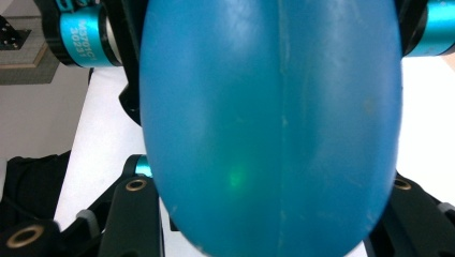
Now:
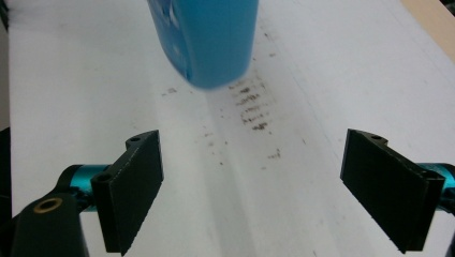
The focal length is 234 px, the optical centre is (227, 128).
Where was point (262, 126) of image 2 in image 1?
hidden
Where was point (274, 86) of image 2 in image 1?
hidden
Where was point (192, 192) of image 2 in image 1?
out of view
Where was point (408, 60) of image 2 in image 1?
out of view
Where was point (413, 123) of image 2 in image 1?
out of view
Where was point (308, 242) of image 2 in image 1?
out of view
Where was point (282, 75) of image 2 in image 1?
hidden
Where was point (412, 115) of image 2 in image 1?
out of view
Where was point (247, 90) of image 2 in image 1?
hidden
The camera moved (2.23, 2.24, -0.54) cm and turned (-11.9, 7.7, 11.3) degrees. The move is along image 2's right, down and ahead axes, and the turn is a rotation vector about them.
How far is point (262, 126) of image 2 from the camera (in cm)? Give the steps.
In image 1: hidden, so can't triangulate
Depth by eye ≈ 24.2 cm
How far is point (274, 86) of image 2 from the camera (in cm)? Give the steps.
In image 1: hidden, so can't triangulate
Depth by eye ≈ 26.0 cm
